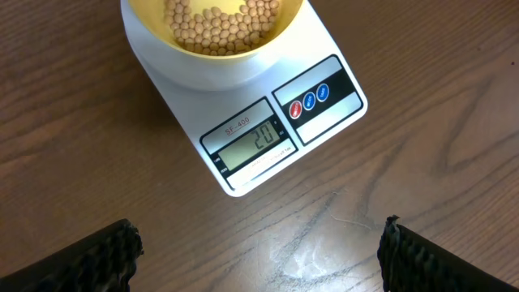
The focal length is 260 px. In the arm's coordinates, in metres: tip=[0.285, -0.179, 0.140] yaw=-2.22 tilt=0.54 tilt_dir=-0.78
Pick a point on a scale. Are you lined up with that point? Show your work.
Scale: at (256, 122)
Where the gripper would land: (247, 194)
Gap right in the picture ≈ 0.006 m
Gap up in the picture ≈ 0.063 m
Picture right, in the arm's axes = (cos(yaw), sin(yaw)) = (cos(-2.22), sin(-2.22)) = (-0.605, -0.797)
Picture up, in the arm's axes = (-sin(yaw), cos(yaw)) = (0.797, -0.605)
Move = gap right · picture right + gap up · picture up = 0.006 · (-0.605, -0.797) + 0.063 · (0.797, -0.605) = (0.047, -0.043) m
Goal = tip + move = (0.285, -0.179) + (0.047, -0.043) = (0.332, -0.222) m
Length of the move = √(0.047² + (-0.043)²) = 0.064 m
Lined up (within 0.02 m)? 0.064 ≥ 0.02, so no
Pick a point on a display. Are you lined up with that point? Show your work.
Display: at (262, 137)
Where the gripper would land: (247, 194)
Gap right in the picture ≈ 0.011 m
Gap up in the picture ≈ 0.051 m
Picture right, in the arm's axes = (cos(yaw), sin(yaw)) = (cos(-2.22), sin(-2.22)) = (-0.605, -0.797)
Picture up, in the arm's axes = (-sin(yaw), cos(yaw)) = (0.797, -0.605)
Move = gap right · picture right + gap up · picture up = 0.011 · (-0.605, -0.797) + 0.051 · (0.797, -0.605) = (0.034, -0.040) m
Goal = tip + move = (0.285, -0.179) + (0.034, -0.040) = (0.319, -0.219) m
Length of the move = √(0.034² + (-0.040)²) = 0.052 m
Lined up (within 0.02 m)? 0.052 ≥ 0.02, so no
